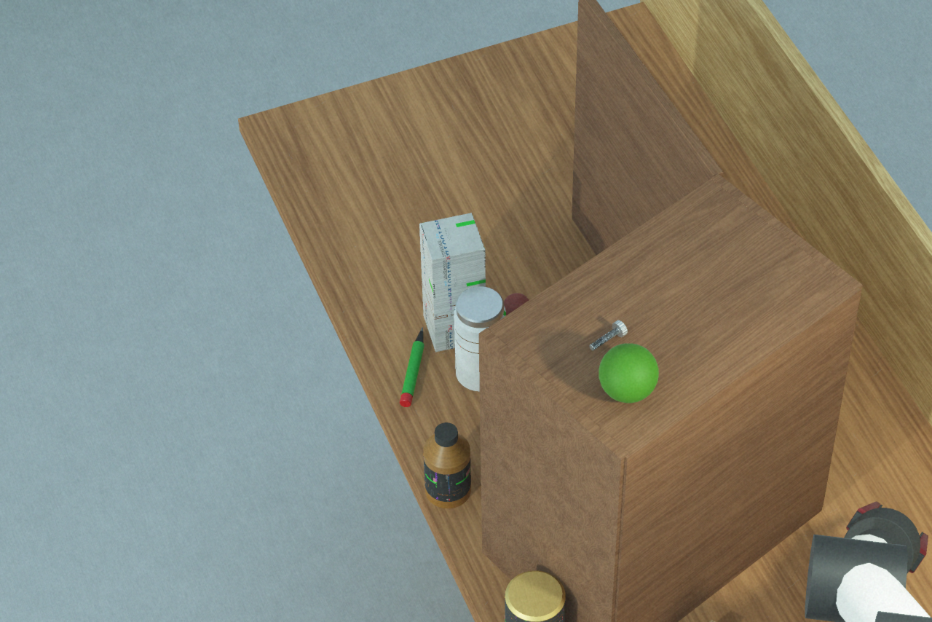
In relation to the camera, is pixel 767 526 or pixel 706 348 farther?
pixel 767 526

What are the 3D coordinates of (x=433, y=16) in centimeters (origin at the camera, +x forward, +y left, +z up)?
(472.7, 6.7, 61.0)

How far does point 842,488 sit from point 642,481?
21.42 inches

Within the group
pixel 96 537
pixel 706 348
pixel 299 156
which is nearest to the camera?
pixel 706 348

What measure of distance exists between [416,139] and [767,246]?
2.889 feet

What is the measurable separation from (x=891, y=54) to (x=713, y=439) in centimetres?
219.3

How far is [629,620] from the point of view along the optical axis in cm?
277.6

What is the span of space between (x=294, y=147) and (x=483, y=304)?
548mm

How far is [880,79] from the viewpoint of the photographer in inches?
180.59

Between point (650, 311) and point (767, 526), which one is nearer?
point (650, 311)

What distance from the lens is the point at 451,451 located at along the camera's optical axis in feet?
9.616

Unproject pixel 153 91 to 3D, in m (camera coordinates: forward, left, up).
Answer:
(4.595, 0.628, 0.442)

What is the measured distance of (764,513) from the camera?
2863 millimetres

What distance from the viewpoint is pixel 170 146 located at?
4494 mm

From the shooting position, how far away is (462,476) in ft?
9.718

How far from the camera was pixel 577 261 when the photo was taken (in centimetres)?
328.3

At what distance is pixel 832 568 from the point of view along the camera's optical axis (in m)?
2.487
